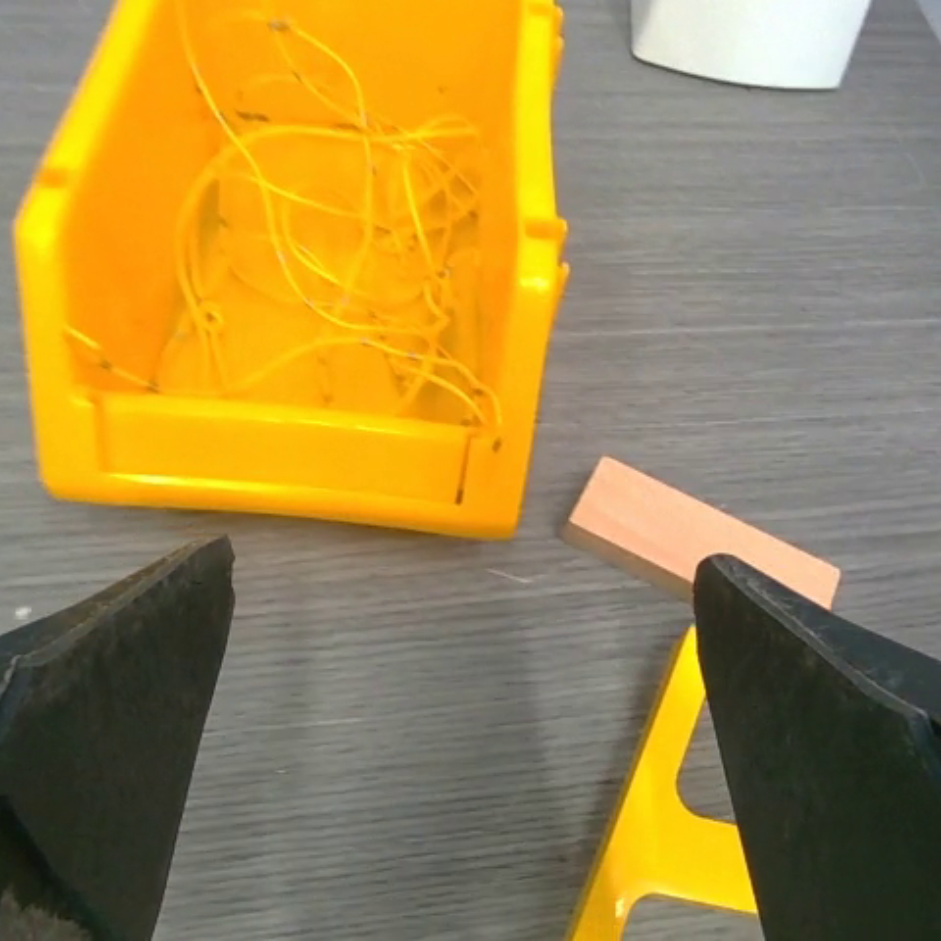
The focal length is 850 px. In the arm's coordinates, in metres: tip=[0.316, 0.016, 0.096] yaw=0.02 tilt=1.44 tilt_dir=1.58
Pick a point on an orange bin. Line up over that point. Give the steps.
Orange bin: pixel (289, 226)
Where the gripper would land: (434, 708)
Offset right in the picture ≈ -0.054 m
Offset up in the picture ≈ 0.158 m
Picture right, in the arm's axes = (cos(yaw), sin(yaw)) = (cos(0.02), sin(0.02)) = (1.000, 0.020)
Picture up, in the arm's axes = (-sin(yaw), cos(yaw)) = (-0.020, 1.000)
Move = offset right · picture right + offset up · picture up = -0.054 · (1.000, 0.020) + 0.158 · (-0.020, 1.000) = (-0.057, 0.157) m
Goal = tip + move = (0.316, 0.016) + (-0.057, 0.157) = (0.259, 0.173) m
Distance to move = √((-0.057)² + 0.157²) = 0.167 m
Lined up to begin with (within 0.02 m)? 0.167 ≥ 0.02, so no
